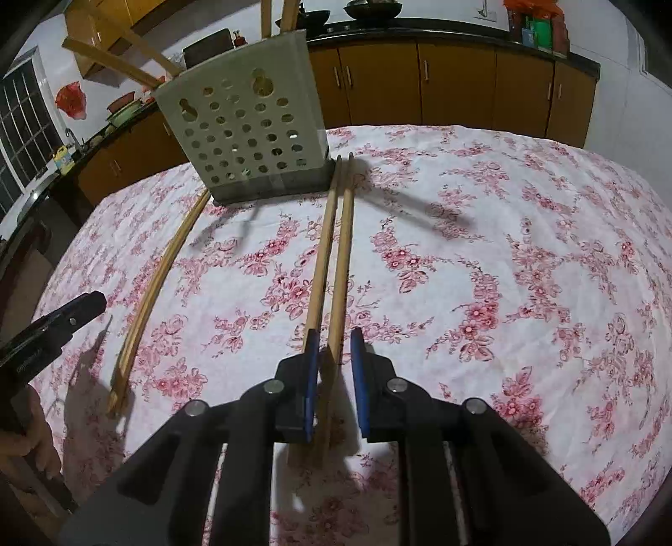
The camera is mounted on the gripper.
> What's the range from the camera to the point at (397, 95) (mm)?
That's 1045 mm.
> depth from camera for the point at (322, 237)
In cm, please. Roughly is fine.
The point at (322, 237) sits about 18 cm away.
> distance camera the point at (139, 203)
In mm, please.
318 mm, roughly.
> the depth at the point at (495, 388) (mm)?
Its depth is about 104 mm.
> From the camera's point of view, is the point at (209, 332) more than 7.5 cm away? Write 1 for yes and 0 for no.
1
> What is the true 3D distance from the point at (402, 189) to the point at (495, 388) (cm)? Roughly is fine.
Estimated: 17 cm.
